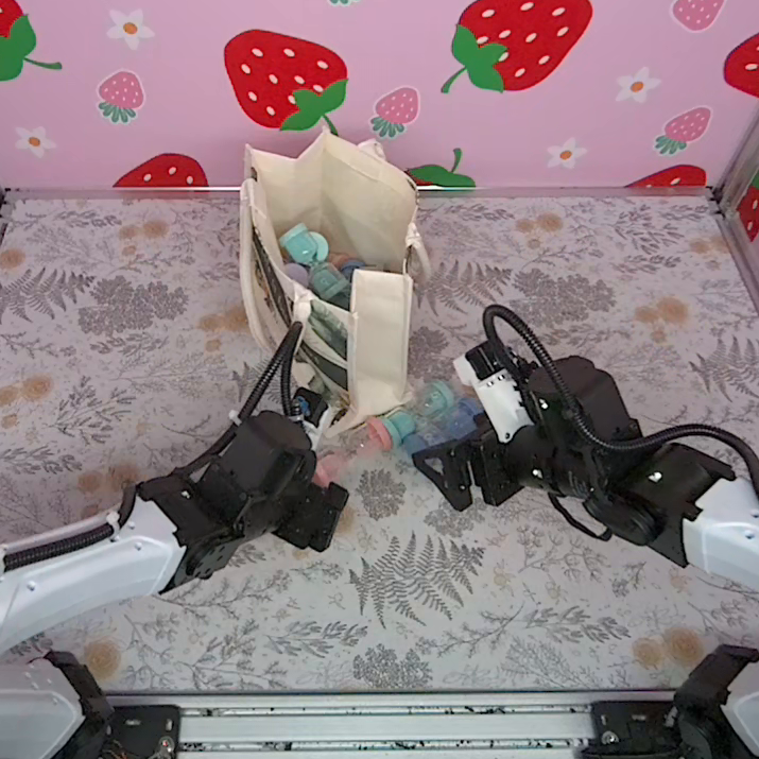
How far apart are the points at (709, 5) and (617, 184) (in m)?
0.33
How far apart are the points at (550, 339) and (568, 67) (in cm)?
38.6
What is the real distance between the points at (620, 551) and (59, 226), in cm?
89.9
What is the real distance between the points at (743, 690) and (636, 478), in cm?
21.0
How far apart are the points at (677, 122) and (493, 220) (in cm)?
31.4
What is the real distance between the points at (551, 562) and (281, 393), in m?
0.38
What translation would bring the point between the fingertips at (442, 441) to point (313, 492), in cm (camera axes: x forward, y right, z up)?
-6.0, -13.6, -3.7
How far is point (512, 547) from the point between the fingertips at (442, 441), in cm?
17.4
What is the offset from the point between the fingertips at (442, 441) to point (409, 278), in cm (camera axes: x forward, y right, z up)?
-0.4, -3.6, 17.3
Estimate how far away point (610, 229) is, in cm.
119.9
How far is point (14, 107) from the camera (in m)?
1.14
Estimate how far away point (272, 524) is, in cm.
73.1
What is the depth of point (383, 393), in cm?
98.7
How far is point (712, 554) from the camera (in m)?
0.55
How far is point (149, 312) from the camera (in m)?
1.09
